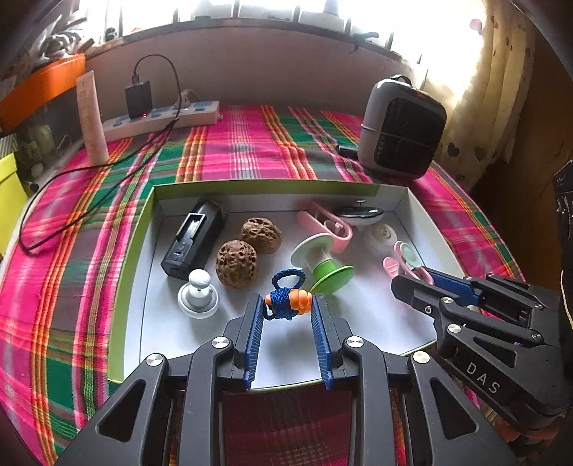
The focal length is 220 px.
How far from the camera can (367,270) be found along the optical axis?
17.0 cm

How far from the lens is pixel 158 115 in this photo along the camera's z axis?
0.29 meters

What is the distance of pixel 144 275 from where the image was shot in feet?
0.43

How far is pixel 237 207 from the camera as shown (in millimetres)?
184

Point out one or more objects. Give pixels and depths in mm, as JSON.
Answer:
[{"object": "black plugged charger", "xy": [138, 100], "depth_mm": 263}, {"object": "orange ribbed bead", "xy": [287, 300], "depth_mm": 116}]

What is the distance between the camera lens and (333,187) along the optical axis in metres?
0.19

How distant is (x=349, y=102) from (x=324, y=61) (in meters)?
0.14

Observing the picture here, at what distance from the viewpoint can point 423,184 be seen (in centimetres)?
29.5

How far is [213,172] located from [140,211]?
0.09 metres

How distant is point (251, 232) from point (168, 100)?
47.1 centimetres

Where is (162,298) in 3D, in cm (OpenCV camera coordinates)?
(-8.4, 3.7, 13.1)

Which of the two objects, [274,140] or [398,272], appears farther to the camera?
[274,140]

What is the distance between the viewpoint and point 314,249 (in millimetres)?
144

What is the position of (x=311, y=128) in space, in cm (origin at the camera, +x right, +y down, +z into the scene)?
(4.6, -20.8, 35.8)

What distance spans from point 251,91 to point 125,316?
0.52 m

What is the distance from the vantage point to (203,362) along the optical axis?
6.6 centimetres

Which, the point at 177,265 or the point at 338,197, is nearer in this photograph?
the point at 177,265
